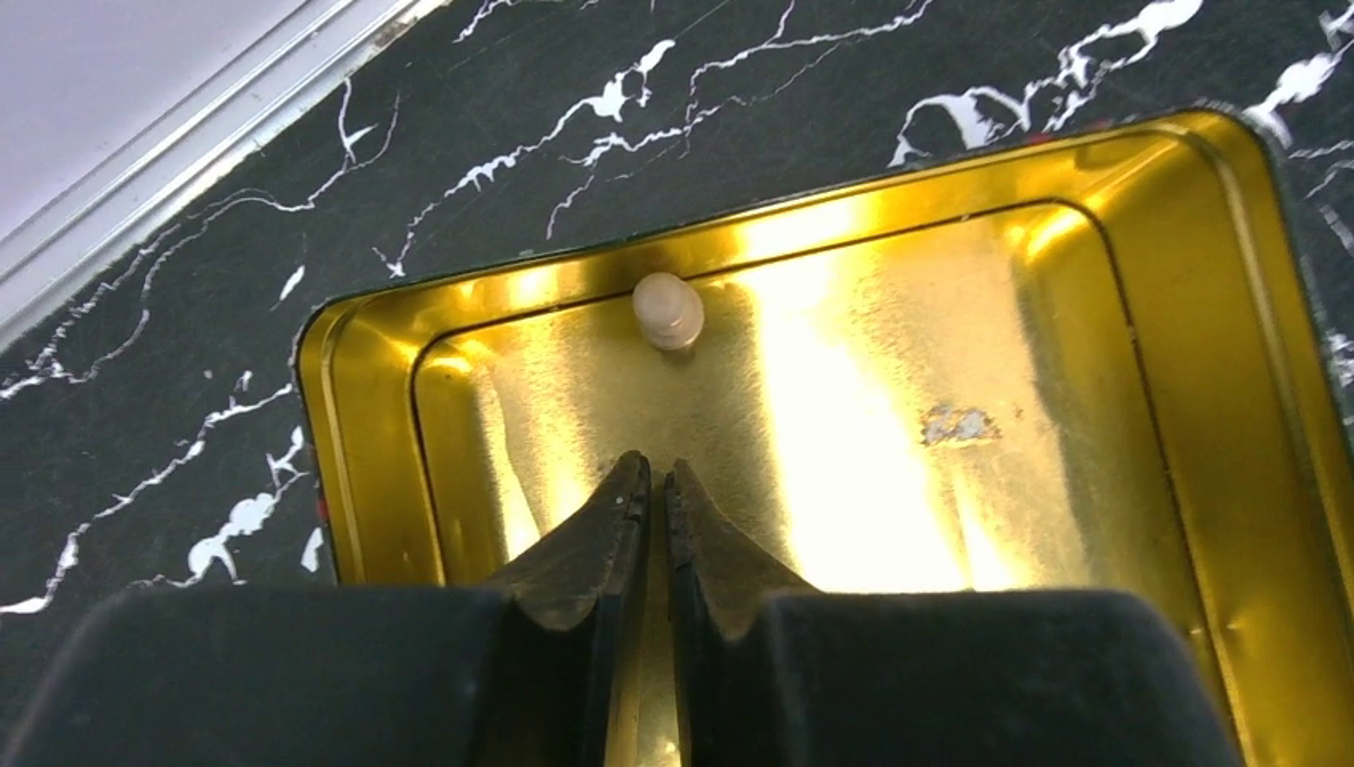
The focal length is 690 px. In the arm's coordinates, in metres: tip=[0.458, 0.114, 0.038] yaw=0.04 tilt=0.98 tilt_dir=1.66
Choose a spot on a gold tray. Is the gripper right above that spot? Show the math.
Gold tray: at (993, 398)
Where the gripper would land: (659, 471)
Error right in the picture ≈ 0.077 m
Error up in the picture ≈ 0.017 m
Picture right, in the arm's axes = (cos(yaw), sin(yaw)) = (cos(0.04), sin(0.04)) = (0.999, 0.040)
Picture up, in the arm's axes = (-sin(yaw), cos(yaw)) = (-0.040, 0.999)
Move = error right × picture right + error up × picture up = 0.077 × (0.999, 0.040) + 0.017 × (-0.040, 0.999) = (0.076, 0.020) m
New position = tip + move = (0.458, 0.114) + (0.076, 0.020) = (0.534, 0.134) m
Length of the move = √(0.076² + 0.020²) = 0.079 m
Lined up (within 0.02 m)? 0.079 ≥ 0.02, so no
